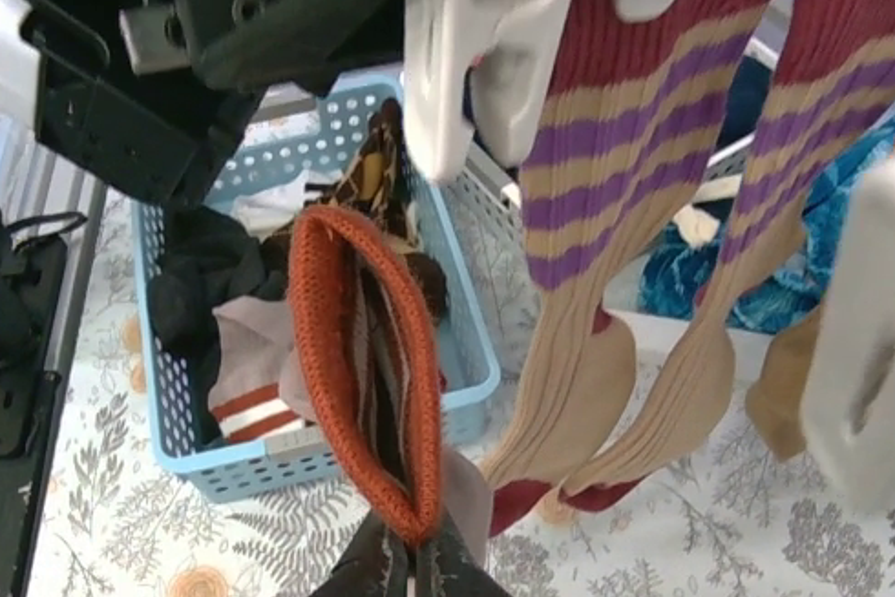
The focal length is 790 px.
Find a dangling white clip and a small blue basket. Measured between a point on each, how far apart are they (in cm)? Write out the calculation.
Dangling white clip: at (494, 15), depth ≈ 10.6 cm
Small blue basket: at (236, 471), depth ≈ 49.2 cm
Gap across the image ≈ 15.2 cm
Depth gap = 49.2 − 10.6 = 38.6 cm
Distance = √(gap across the image² + depth gap²) = √(15.2² + 38.6²) = 41.5 cm
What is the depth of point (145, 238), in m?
0.550
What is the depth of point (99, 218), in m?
0.666
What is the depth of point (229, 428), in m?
0.511
